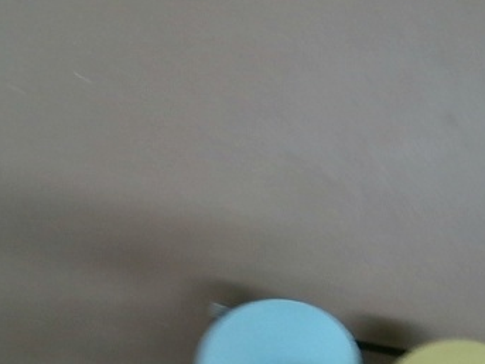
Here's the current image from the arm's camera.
- distance from camera to the spot at [26, 60]: 33.3 cm
- the spot at [453, 41] observed depth: 32.9 cm
- the spot at [419, 165] depth: 33.0 cm
- the spot at [474, 73] depth value: 32.9 cm
- spatial distance the spot at [258, 336] to the spot at [474, 73]: 21.1 cm
